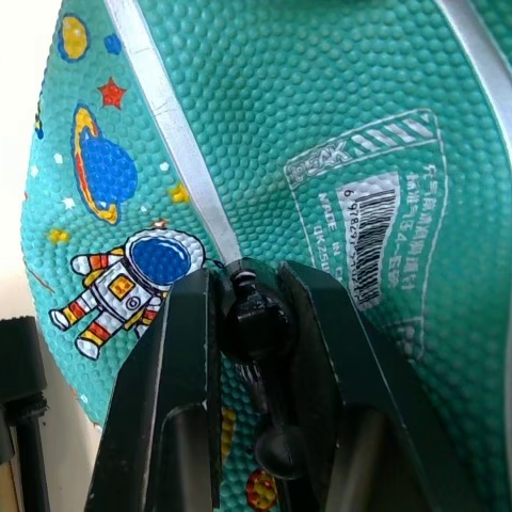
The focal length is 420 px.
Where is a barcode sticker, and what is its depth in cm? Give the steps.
Location: (370, 203)
Edge pixels: (367, 181), (381, 295)
Size in pixels = sqrt((381 - 367)**2 + (295 - 181)**2) = 115 px
Real size ~ 2.4 cm
Depth = focal length * real size / size in pixels = 420 * 2.4 / 115 = 8.8 cm
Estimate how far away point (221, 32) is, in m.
0.080
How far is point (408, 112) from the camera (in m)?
0.080
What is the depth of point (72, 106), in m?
0.092
